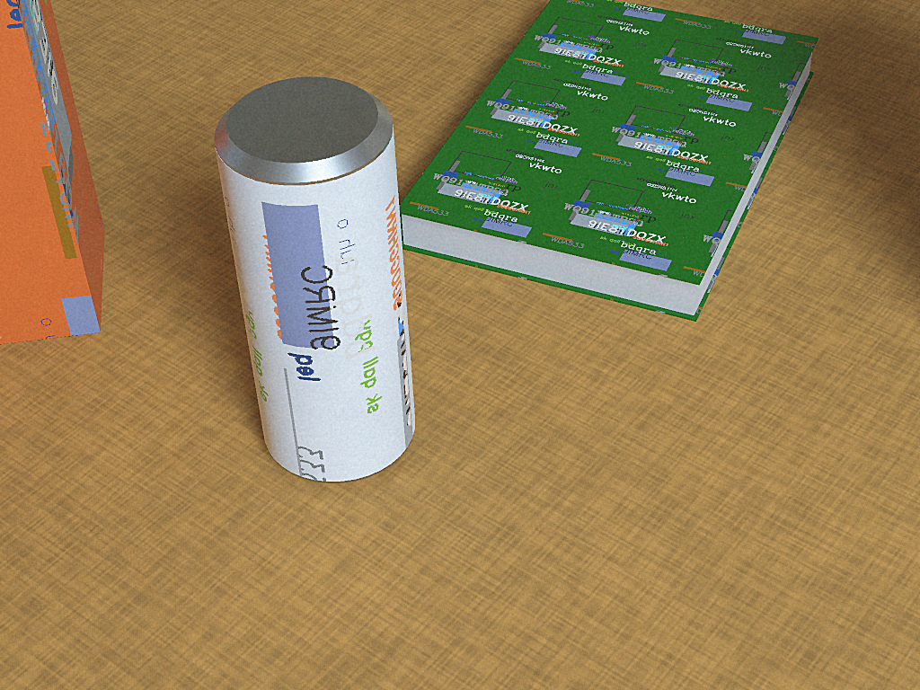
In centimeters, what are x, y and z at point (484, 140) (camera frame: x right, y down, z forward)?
(1.0, -8.5, 64.9)

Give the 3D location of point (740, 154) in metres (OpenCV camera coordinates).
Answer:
(0.114, -0.078, 0.636)

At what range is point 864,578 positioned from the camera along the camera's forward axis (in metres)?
0.497

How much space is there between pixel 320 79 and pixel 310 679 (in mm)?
183

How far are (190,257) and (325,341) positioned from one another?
161mm

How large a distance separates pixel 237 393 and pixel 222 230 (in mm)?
98

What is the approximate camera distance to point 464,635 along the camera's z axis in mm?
486

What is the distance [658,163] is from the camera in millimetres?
633

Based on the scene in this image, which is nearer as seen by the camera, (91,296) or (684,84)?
(91,296)

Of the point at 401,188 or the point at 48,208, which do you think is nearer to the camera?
the point at 48,208

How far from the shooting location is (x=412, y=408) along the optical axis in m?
0.538

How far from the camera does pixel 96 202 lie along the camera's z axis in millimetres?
628

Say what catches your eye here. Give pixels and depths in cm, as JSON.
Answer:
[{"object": "book", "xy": [614, 153], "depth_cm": 63.9}]

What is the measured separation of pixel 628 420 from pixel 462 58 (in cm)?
24.7

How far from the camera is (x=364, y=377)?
501mm

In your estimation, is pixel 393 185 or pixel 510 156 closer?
pixel 393 185

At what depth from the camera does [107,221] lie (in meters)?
0.648

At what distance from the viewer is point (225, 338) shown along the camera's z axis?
59.2cm
